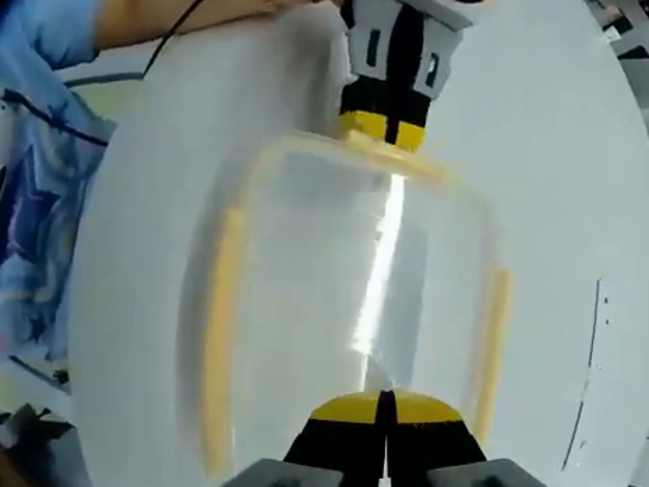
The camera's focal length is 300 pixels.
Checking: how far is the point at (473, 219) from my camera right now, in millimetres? 237mm
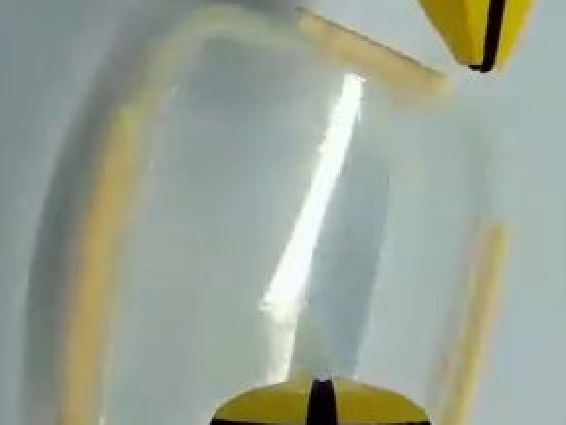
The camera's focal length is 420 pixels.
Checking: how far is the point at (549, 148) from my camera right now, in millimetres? 278mm
